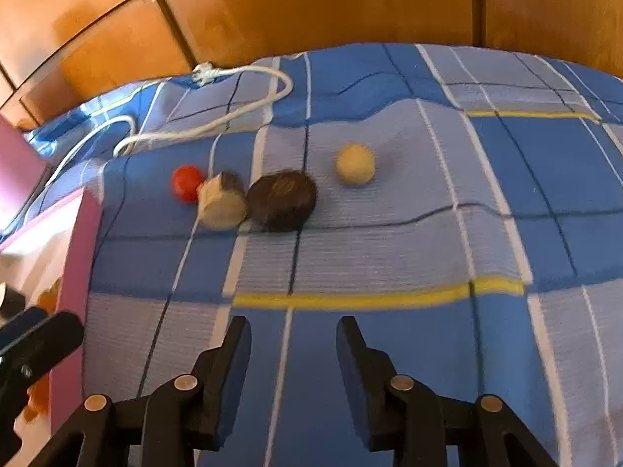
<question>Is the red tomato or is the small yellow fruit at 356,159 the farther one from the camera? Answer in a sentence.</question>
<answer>For the red tomato versus the small yellow fruit at 356,159, the deeper object is the red tomato.</answer>
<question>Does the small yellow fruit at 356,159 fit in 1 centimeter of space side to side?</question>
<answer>No</answer>
